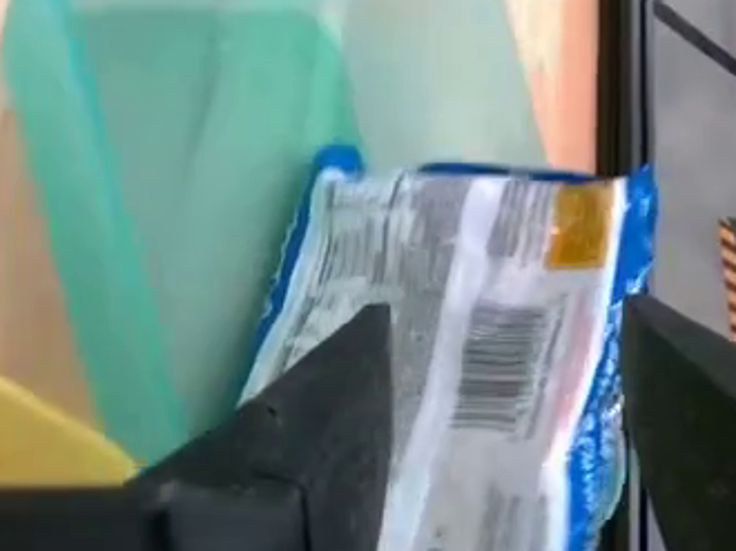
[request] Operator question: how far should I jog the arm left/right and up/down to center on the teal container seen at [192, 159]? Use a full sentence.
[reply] Centering the claw on the teal container seen at [192, 159] means moving it 0.078 meters to the left and 0.001 meters up.
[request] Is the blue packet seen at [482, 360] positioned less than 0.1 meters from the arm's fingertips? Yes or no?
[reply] Yes.
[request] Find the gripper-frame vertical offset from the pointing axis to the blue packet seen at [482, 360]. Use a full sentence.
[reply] The up/down move of the end effector in its own frame that lines it up with the blue packet seen at [482, 360] is 0.032 meters down.
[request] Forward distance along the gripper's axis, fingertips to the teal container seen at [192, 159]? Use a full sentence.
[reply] Measured along the approach axis, the fingertips are short of the teal container seen at [192, 159] by 0.107 meters.
